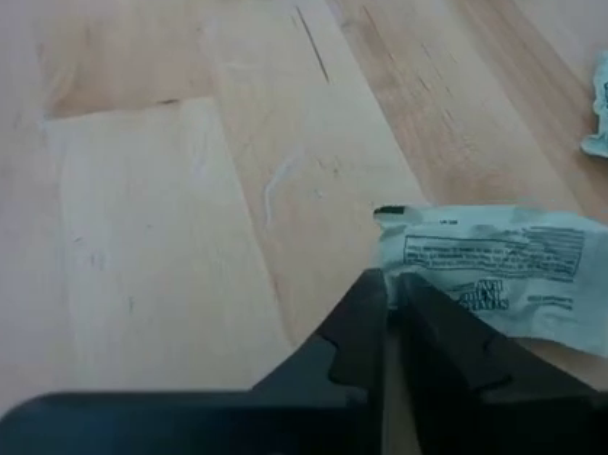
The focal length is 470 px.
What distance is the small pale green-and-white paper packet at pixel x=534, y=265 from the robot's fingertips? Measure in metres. 0.032
